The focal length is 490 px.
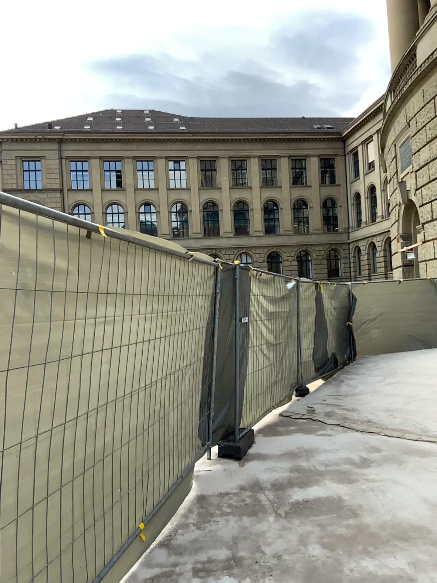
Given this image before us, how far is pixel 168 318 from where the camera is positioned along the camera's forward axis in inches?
140

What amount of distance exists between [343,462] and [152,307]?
263cm

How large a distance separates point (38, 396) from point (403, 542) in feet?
8.14

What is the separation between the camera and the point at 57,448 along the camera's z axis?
2145 mm

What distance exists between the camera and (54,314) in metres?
2.10

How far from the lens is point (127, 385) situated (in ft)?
9.37

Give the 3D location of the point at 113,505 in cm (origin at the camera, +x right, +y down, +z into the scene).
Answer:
(-60, 122, 275)

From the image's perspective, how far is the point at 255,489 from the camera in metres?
3.98

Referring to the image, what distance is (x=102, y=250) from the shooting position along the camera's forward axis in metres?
2.48

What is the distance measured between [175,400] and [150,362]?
75cm

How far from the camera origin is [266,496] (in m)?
3.84

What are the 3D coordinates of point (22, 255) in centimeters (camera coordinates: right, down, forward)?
(-78, -14, 192)

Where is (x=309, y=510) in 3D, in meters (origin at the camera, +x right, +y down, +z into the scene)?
(0.66, 1.62, 3.57)

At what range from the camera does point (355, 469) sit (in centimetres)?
443

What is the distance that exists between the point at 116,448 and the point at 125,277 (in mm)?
967

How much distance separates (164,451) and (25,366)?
1924 mm

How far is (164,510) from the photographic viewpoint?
352 cm
